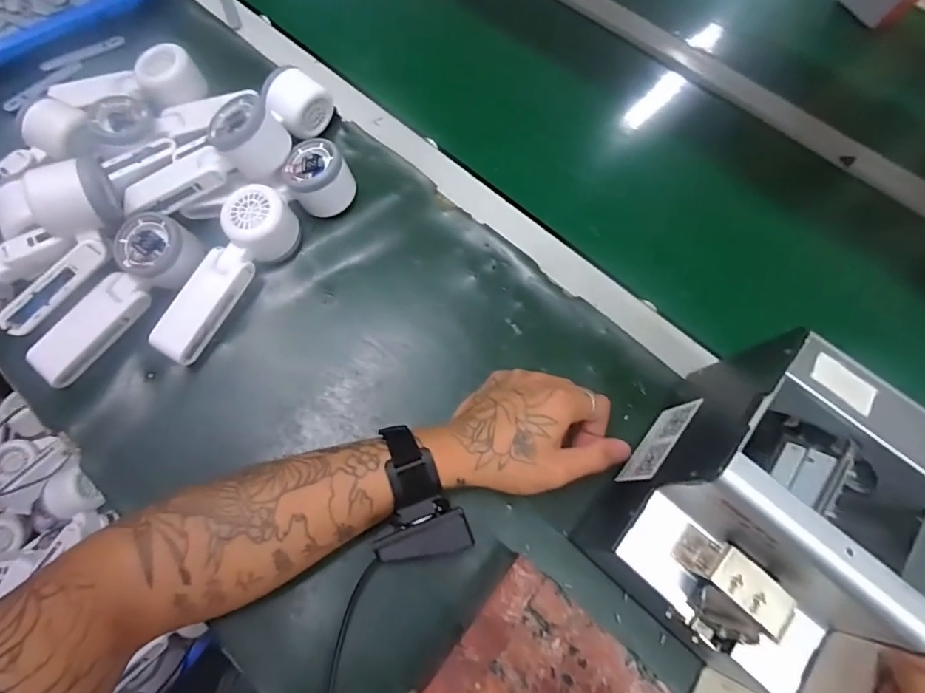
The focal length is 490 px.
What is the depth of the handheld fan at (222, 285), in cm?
43.4
